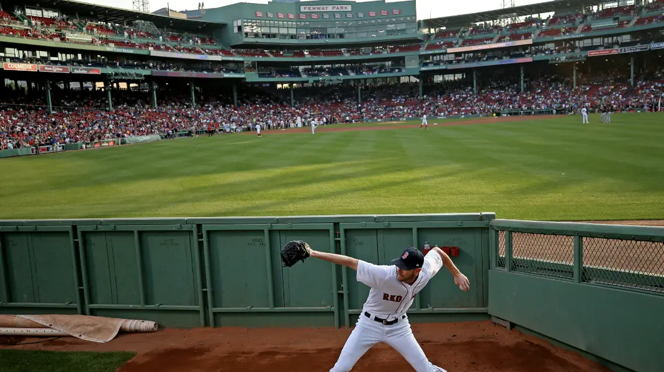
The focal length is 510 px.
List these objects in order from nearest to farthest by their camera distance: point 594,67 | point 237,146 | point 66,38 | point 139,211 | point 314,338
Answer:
point 314,338 → point 139,211 → point 237,146 → point 66,38 → point 594,67

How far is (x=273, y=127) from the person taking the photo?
60.2m

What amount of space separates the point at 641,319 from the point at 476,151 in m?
19.3

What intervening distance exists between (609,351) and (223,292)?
5.46m

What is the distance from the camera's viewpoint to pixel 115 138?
44.5 meters

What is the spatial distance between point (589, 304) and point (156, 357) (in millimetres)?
5747

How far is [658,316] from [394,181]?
12609 mm

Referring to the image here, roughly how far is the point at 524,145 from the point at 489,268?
65.6 ft

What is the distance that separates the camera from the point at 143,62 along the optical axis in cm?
6256

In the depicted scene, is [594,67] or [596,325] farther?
[594,67]

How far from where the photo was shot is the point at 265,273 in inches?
314

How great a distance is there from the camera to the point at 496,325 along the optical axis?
748 cm

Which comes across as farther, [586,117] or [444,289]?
[586,117]

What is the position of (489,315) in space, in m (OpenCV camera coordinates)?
(2.38, 1.96, 7.64)

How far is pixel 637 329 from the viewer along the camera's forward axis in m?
5.65

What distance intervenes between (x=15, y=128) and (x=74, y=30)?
18438 millimetres

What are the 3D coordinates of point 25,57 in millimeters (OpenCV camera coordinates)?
(-30409, -12760, 50219)

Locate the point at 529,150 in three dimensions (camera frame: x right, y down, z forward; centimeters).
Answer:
(923, -167, 2373)

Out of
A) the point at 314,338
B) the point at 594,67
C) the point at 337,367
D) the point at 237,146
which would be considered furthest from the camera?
the point at 594,67

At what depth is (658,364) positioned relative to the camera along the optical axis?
5438 millimetres

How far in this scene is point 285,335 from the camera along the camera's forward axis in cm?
774

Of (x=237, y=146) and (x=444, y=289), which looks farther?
(x=237, y=146)

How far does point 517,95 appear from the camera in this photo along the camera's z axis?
6856 cm
